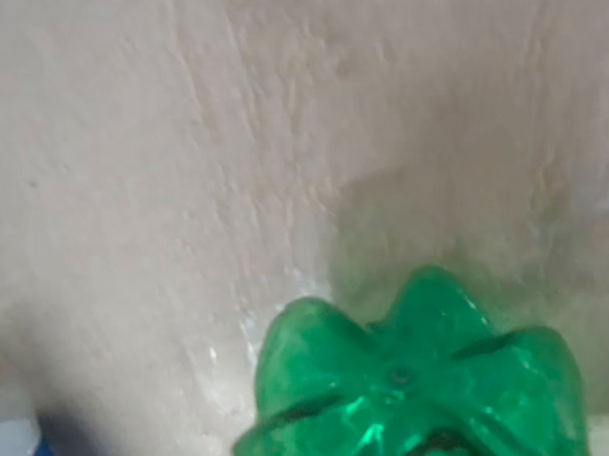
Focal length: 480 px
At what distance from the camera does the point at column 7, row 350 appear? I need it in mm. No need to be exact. About 160 mm.
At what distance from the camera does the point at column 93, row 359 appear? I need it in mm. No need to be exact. About 149 mm.
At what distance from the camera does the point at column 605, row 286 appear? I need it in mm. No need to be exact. About 85 mm.
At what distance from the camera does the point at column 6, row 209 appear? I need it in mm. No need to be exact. About 137 mm.
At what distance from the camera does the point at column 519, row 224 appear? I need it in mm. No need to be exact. About 88 mm.
